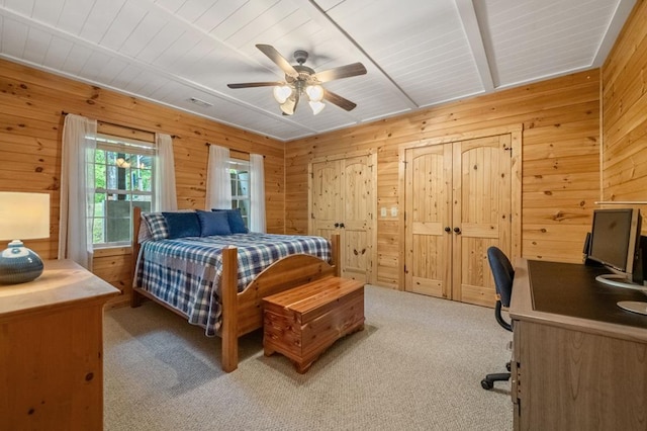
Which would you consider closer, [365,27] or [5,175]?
[365,27]

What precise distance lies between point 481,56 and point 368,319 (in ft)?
9.08

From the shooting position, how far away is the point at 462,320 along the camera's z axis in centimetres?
291

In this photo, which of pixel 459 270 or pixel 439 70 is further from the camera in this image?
pixel 459 270

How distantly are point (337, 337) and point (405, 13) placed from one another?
99.5 inches

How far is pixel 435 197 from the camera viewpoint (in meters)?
3.69

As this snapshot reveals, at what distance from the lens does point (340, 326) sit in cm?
230

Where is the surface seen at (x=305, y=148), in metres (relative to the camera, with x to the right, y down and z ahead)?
(-0.33, -1.26, 5.14)

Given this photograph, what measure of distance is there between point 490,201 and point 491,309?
1.27 metres

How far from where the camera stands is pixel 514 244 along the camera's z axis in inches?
124

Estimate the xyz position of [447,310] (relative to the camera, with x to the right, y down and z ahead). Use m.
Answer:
(1.45, 1.11, 3.21)

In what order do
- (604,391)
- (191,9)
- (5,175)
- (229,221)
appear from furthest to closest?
(229,221)
(5,175)
(191,9)
(604,391)

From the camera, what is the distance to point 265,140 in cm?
505

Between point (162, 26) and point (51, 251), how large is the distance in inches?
99.5

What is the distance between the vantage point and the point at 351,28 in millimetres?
2137

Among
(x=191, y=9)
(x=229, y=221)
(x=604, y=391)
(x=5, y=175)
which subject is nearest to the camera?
(x=604, y=391)

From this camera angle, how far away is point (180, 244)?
107 inches

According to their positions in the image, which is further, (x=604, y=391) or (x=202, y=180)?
(x=202, y=180)

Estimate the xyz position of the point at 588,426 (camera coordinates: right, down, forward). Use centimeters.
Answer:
(93, 74, 96)

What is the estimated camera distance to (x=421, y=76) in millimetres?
2926

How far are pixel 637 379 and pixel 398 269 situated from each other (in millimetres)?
3131

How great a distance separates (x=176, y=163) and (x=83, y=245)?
146 centimetres

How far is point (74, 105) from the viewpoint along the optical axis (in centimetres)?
297
